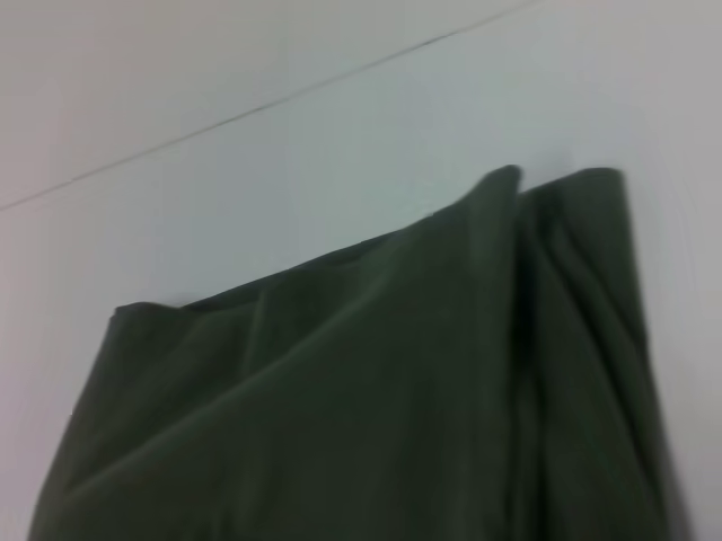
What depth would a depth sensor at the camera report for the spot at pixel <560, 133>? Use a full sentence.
Relative to the camera, the spot at pixel <560, 133> sits at a depth of 28.3 centimeters.
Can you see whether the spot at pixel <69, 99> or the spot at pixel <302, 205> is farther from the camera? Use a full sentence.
Depth comparison of the spot at pixel <69, 99> and the spot at pixel <302, 205>: the farther is the spot at pixel <69, 99>.
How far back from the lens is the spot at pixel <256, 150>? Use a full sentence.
In camera coordinates, the spot at pixel <256, 150> has a depth of 40.2 centimeters.
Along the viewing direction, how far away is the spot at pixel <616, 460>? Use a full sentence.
Judging by eye, the spot at pixel <616, 460> is 21.0 centimeters from the camera.
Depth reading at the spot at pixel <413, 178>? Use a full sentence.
The z-distance from the camera to the spot at pixel <413, 178> is 32.0 centimeters.
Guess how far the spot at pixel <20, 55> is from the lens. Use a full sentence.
The range from the camera to the spot at pixel <20, 55> is 70.1 centimeters.
